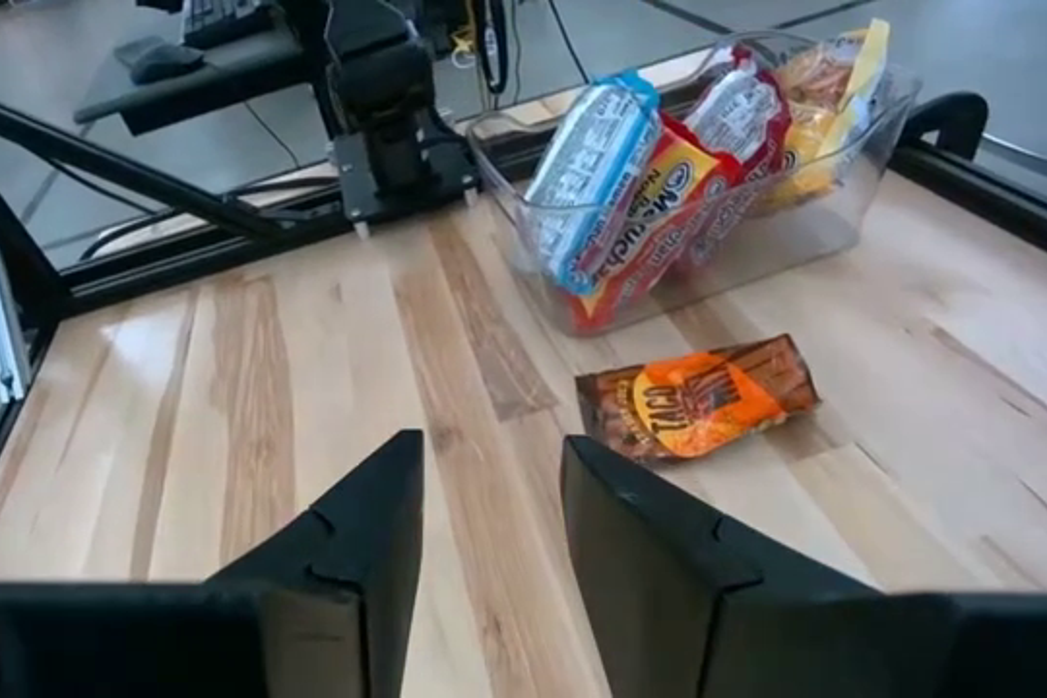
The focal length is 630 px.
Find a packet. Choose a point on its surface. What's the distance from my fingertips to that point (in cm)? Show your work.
Where the fingertips would meet: at (497, 459), depth ≈ 10.9 cm
Packet: at (671, 408), depth ≈ 36.2 cm
Ahead = object depth - fingertip depth = 36.2 - 10.9 = 25.3 cm
Right of the fingertips ≈ 12.5 cm
Down from the fingertips ≈ 1.4 cm
Straight-line distance = √(ahead² + right² + down²) = √(25.3² + 12.5² + 1.4²) = 28.3 cm
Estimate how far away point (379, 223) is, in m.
0.600
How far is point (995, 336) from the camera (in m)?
0.354
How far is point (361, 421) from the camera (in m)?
0.418
